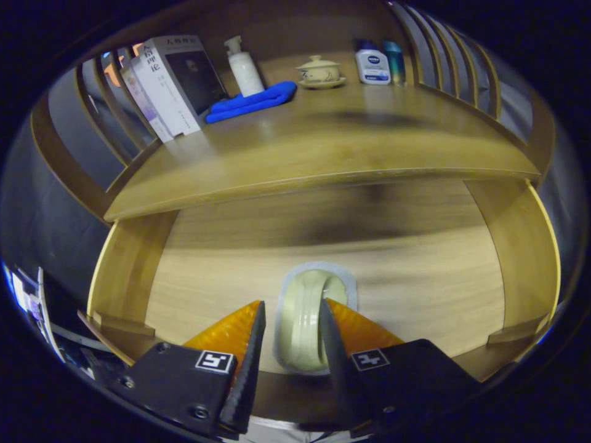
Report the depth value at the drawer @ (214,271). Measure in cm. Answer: 22.6 centimeters
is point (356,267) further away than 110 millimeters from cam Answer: Yes
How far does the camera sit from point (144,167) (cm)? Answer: 23.1 centimeters
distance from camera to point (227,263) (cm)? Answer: 22.9 centimeters
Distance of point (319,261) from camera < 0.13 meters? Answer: No
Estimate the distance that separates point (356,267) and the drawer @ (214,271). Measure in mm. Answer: 168 millimeters
